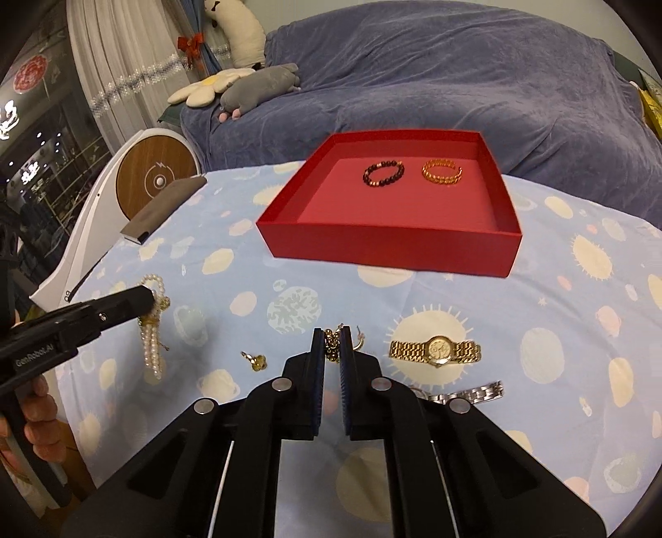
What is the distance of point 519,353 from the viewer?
14.4 cm

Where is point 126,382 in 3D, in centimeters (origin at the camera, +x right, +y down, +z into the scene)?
(-23.0, 12.7, 19.4)

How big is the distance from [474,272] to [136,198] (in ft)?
3.954

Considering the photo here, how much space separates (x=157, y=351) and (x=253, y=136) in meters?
0.994

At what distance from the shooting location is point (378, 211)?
0.950 feet

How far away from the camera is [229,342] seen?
8.30 inches

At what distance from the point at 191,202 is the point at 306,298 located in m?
0.374

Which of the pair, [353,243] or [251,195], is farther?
[251,195]

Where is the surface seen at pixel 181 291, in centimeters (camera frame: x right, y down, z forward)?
(-18.4, 2.9, 27.3)

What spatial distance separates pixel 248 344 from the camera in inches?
8.08

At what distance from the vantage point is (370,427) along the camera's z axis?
6.6 cm

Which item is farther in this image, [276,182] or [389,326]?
[276,182]

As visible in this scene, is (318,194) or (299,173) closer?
(299,173)

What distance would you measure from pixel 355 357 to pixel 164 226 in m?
0.476

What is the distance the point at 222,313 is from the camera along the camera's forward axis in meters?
0.236

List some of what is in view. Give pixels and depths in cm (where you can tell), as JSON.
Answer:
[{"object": "gold cuff", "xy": [442, 172], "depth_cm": 31.6}, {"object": "dark bead bracelet", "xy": [383, 173]}, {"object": "silver watch", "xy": [468, 393]}, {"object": "gold chain bracelet", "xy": [331, 342]}, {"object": "red tray", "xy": [389, 248], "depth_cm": 20.9}, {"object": "gold watch", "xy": [435, 351], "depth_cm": 16.5}]

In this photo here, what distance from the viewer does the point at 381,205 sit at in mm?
296

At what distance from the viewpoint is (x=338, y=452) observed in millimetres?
134
